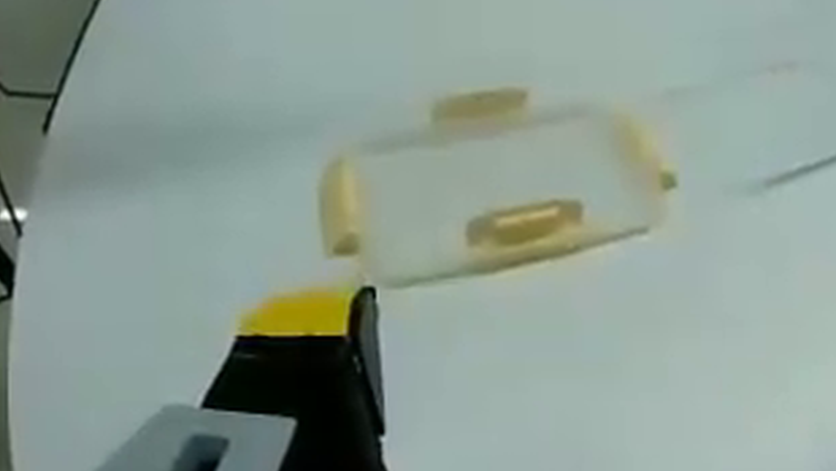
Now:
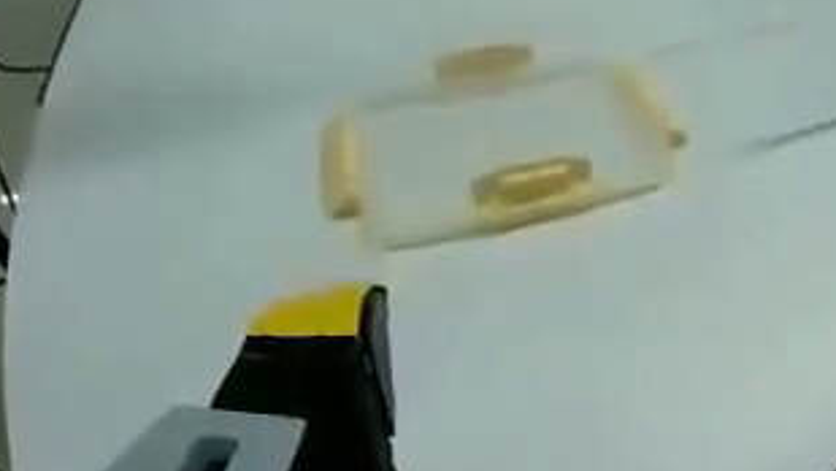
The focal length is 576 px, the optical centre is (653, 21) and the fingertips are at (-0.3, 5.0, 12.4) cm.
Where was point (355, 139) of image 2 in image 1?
[354, 178]
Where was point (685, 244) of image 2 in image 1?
[676, 284]
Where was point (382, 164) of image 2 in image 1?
[381, 203]
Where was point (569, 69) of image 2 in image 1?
[565, 112]
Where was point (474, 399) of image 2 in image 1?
[469, 429]
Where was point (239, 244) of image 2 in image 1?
[240, 276]
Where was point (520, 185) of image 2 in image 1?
[513, 226]
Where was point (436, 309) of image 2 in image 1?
[433, 344]
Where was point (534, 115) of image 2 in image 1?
[529, 157]
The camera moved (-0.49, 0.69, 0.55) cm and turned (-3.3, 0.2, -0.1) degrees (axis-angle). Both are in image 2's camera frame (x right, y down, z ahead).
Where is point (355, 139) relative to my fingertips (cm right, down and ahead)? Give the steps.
Same point in image 1: (354, 178)
Lens distortion: too large to triangulate
Depth by eye ≈ 29.3 cm
Right of the camera ≈ -17.1 cm
Down from the camera ≈ 6.8 cm
Offset = (right, down, depth) - fingertips = (-17.1, 6.8, 29.3) - (-0.3, 5.0, 12.4) = (-16.8, 1.8, 16.9) cm
Between the fingers? no
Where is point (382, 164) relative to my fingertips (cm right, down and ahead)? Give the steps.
Same point in image 1: (381, 203)
Lens distortion: too large to triangulate
Depth by eye ≈ 28.3 cm
Right of the camera ≈ -14.8 cm
Down from the camera ≈ 7.8 cm
Offset = (right, down, depth) - fingertips = (-14.8, 7.8, 28.3) - (-0.3, 5.0, 12.4) = (-14.5, 2.8, 15.9) cm
Between the fingers? no
